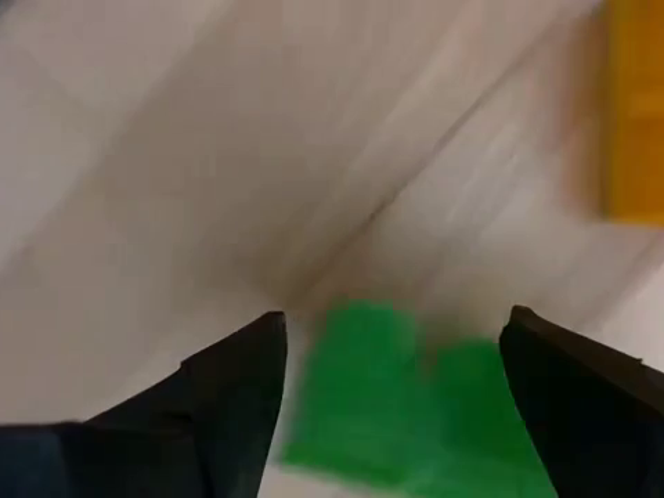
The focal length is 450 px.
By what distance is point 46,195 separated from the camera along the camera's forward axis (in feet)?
0.390

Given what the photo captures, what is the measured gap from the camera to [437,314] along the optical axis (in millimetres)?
125

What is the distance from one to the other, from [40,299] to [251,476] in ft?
0.263

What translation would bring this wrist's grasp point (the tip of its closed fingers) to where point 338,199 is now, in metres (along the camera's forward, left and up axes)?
(0.012, 0.013, 0.032)

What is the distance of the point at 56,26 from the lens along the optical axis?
0.376ft

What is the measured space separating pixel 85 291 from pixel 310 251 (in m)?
0.061

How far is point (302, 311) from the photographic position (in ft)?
0.405

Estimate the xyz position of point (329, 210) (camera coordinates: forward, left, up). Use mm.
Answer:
(121, 0, 10)

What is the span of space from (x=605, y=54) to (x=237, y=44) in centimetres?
9.9

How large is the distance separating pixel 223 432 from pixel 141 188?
0.076 metres

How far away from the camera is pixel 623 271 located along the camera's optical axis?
125 mm

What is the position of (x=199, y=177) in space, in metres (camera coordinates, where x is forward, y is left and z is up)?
(0.119, 0.035, 0.019)

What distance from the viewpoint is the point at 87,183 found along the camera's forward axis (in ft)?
0.390

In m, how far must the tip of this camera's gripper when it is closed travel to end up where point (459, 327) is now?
0.027

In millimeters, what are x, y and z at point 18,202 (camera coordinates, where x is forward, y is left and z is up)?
(119, 82, 12)

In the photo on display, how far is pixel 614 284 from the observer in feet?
0.410

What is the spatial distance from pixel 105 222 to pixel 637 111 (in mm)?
140

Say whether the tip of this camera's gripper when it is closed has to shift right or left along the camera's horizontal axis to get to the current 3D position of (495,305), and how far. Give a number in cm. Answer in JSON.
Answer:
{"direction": "right", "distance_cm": 3.1}

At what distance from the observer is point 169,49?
116 millimetres

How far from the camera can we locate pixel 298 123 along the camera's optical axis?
0.389ft

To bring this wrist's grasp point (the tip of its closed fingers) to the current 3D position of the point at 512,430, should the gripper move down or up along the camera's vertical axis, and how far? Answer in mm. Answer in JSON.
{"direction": "down", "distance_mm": 26}

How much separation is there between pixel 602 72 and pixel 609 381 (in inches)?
3.59
